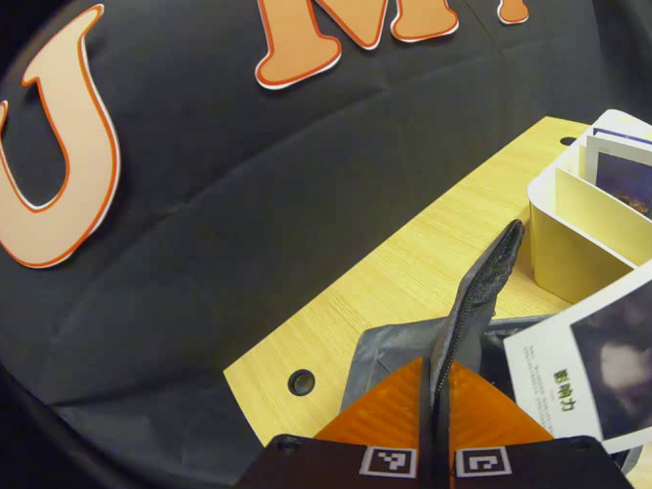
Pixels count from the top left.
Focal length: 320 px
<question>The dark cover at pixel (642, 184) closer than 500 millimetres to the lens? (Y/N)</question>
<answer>Y</answer>
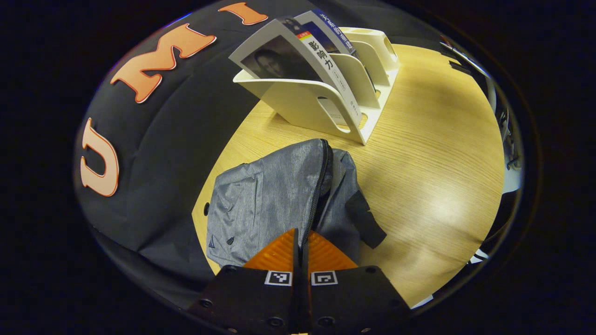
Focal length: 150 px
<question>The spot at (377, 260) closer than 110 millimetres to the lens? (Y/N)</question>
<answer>N</answer>
